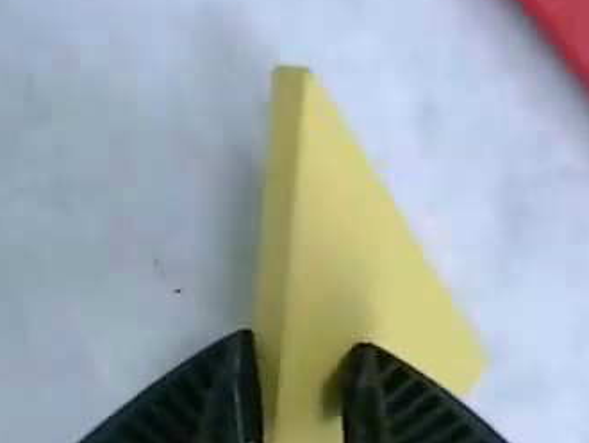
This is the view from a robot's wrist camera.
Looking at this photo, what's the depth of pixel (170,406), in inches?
Close to 4.3 inches.

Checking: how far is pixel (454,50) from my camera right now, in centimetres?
It's 12.4 centimetres away.

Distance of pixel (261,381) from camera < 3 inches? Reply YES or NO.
NO

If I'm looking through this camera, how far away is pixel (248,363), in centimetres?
Its depth is about 12.0 centimetres.

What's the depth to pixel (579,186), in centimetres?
Close to 13.0 centimetres.

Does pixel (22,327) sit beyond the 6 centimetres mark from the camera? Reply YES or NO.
YES

